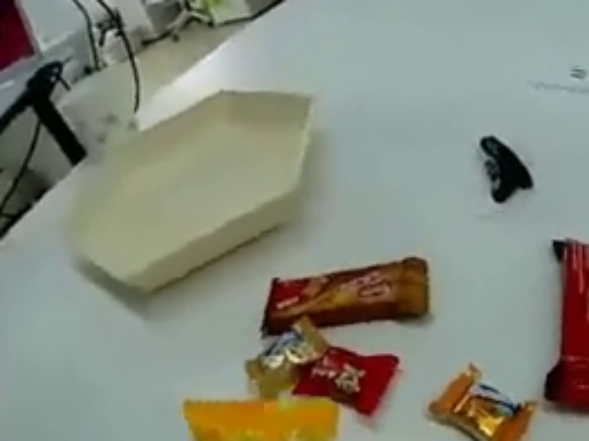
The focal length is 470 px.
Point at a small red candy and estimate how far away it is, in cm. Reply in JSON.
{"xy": [352, 377], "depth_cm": 19.5}
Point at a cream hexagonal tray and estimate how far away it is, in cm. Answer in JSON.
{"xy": [207, 180], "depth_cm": 36.8}
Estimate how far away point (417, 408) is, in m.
0.186
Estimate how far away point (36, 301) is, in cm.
35.3
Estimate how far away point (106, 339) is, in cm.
29.0
